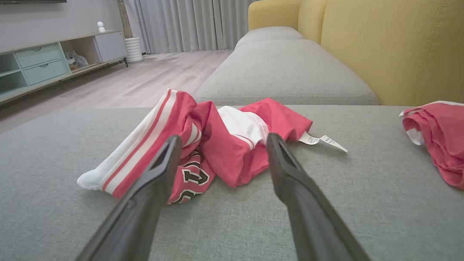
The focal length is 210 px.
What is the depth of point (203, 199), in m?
0.227
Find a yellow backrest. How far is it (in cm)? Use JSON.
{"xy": [408, 22], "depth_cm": 49.4}
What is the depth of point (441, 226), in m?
0.176
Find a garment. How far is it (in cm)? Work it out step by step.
Pixel: (223, 134)
Opposite edges: (190, 198), (198, 103)
Span in pixels = sqrt((198 - 190)^2 + (198 - 103)^2) = 95 px
Physical span: about 10.4 cm
Depth = focal length * physical span / span in pixels = 210 * 10.4 / 95 = 23.0 cm
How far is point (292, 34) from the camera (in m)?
1.784
